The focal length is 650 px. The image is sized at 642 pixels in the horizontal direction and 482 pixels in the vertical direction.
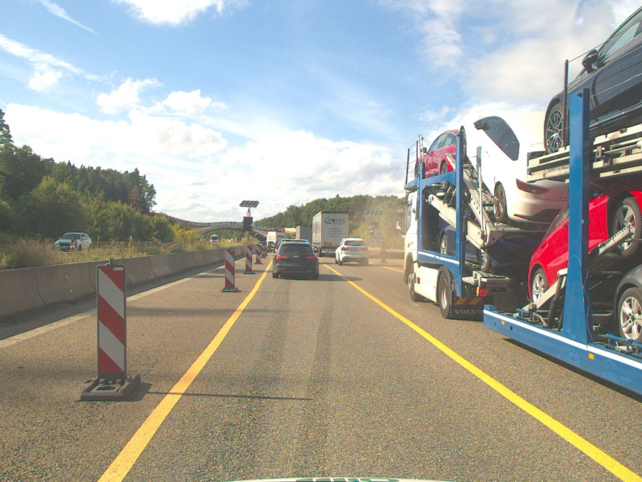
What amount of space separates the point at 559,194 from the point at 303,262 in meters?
15.3

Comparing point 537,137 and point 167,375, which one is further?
point 537,137

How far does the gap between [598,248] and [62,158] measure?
560 centimetres

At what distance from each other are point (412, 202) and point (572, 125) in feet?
31.0

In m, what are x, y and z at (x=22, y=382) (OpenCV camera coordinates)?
(-3.05, 1.38, 6.60)

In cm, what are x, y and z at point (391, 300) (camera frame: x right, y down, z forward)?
(186, 149, 1716)

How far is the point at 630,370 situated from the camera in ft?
20.4

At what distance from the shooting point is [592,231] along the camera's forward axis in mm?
7009

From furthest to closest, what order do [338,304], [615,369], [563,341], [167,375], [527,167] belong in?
1. [338,304]
2. [527,167]
3. [563,341]
4. [167,375]
5. [615,369]

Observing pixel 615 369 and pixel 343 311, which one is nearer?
pixel 615 369

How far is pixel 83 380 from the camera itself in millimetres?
6317

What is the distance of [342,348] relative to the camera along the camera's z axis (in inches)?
365

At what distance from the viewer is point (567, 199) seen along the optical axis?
9.94 meters

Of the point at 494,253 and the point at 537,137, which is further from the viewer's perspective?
the point at 494,253

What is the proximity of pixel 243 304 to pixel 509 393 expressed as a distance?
9.15m

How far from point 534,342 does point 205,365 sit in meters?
4.31

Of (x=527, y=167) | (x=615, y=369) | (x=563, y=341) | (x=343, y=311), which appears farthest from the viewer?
(x=343, y=311)

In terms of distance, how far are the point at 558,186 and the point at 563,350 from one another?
3247mm

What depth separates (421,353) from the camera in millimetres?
8959

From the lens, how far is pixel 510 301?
12162mm

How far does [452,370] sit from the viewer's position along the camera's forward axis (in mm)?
7826

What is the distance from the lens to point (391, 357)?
8.47 metres

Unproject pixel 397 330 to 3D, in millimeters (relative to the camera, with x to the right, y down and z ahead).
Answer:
(1324, 1480, 11296)
